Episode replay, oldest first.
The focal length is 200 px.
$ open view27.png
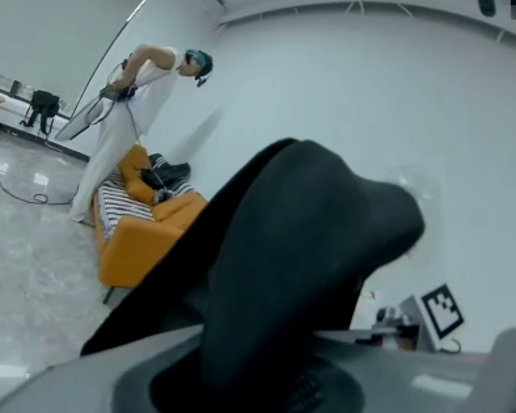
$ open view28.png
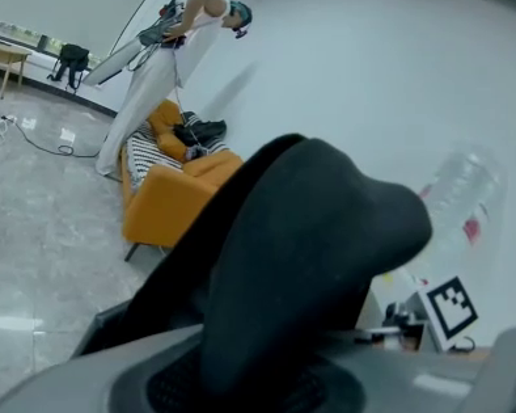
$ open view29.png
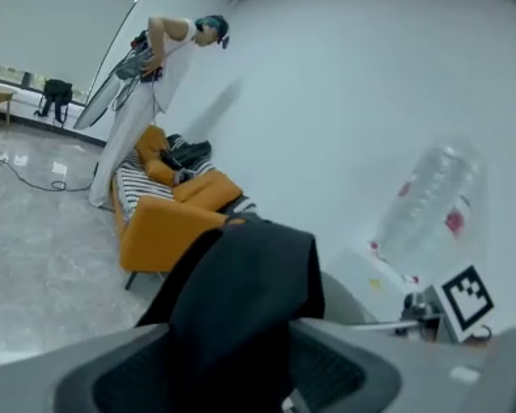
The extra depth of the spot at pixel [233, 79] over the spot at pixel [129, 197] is 0.79 m.
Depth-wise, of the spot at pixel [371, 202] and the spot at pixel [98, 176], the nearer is the spot at pixel [371, 202].
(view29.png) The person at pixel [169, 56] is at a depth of 1.03 m.
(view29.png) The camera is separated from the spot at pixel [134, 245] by 0.73 m.
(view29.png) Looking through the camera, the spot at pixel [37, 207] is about 0.78 m away.
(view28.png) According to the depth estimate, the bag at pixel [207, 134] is 1.42 m from the camera.
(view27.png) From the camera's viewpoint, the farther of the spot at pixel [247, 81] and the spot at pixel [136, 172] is the spot at pixel [247, 81].
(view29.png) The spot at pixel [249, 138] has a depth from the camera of 1.41 m.
